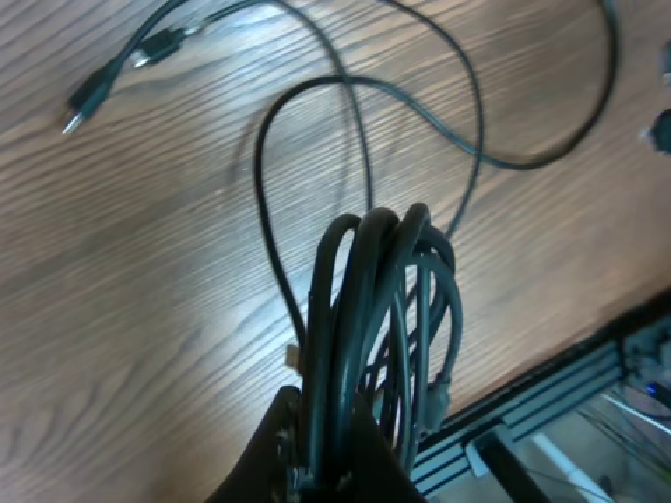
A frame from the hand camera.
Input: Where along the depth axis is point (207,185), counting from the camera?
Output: 29.1 cm
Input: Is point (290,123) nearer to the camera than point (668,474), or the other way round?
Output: point (290,123)
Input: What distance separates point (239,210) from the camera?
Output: 30.3 cm
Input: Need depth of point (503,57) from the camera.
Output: 31.6 cm
